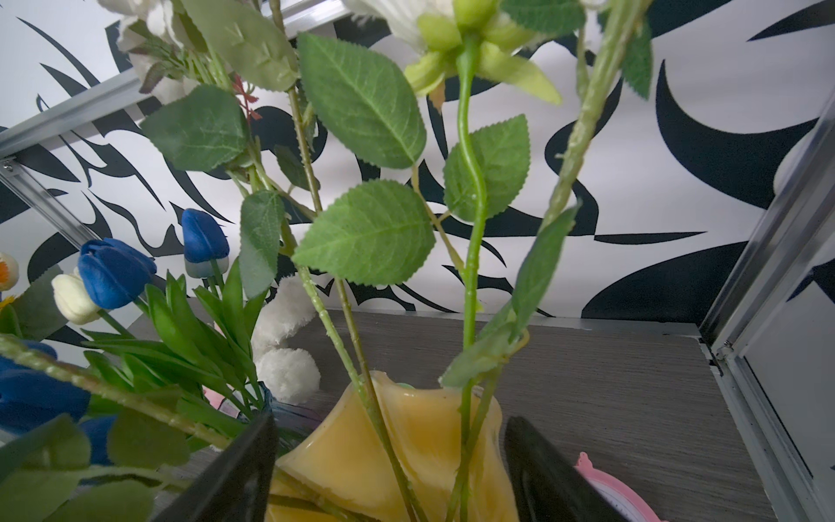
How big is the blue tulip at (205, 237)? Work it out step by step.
Physical size ~ 3.9 cm
Edges: (203, 212), (207, 260)
Size in the image = sqrt((207 - 203)**2 + (260 - 212)**2) = 48 px
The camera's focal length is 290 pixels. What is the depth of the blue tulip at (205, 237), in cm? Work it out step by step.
Depth = focal length * physical size / size in the image = 290 * 3.9 / 48 = 23.6 cm
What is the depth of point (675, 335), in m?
0.37
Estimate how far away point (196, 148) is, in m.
0.15
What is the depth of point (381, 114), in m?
0.10
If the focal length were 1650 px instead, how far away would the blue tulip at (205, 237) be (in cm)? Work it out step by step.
Depth = focal length * physical size / size in the image = 1650 * 3.9 / 48 = 134.1 cm
